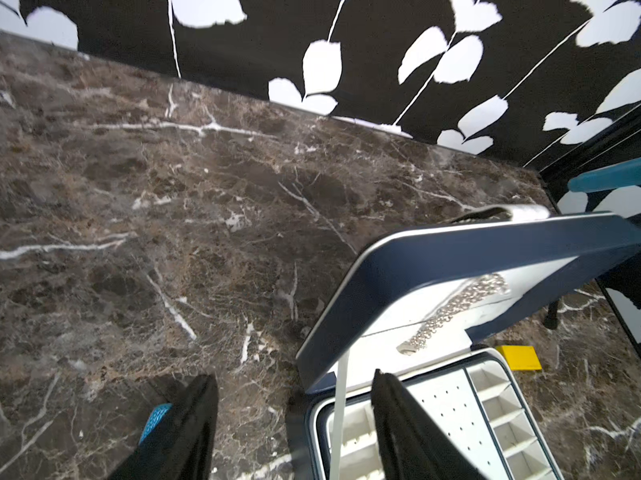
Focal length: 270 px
Which answer, left or right, is the true side of the gripper where the marble seen at (147, 217) sits in the camera view?
left
With y growing downward, would a filter keeping objects whose y is smaller than the y of the yellow block seen at (521, 357) keep the marble seen at (147, 217)?
yes
Looking from the camera, on which side of the yellow block seen at (521, 357) would you fail to find the marble seen at (147, 217), left or right?
right
